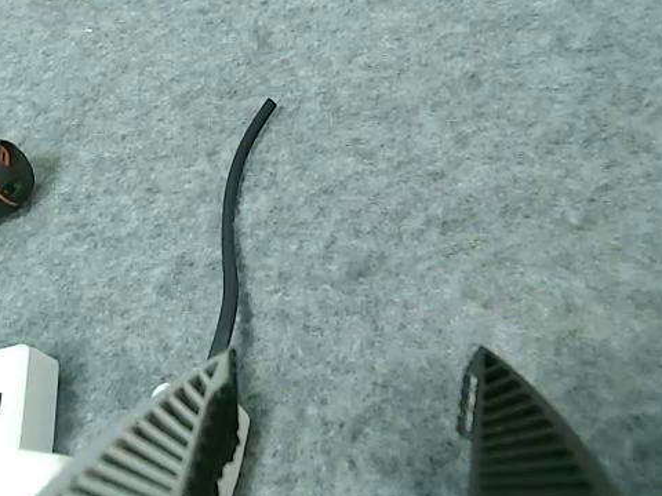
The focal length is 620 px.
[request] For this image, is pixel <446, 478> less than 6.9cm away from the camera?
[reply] No
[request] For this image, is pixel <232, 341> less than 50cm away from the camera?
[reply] Yes
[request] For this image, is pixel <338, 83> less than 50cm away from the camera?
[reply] Yes
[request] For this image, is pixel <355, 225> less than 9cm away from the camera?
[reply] No
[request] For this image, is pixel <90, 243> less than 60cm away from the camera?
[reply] Yes
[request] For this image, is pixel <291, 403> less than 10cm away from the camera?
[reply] No
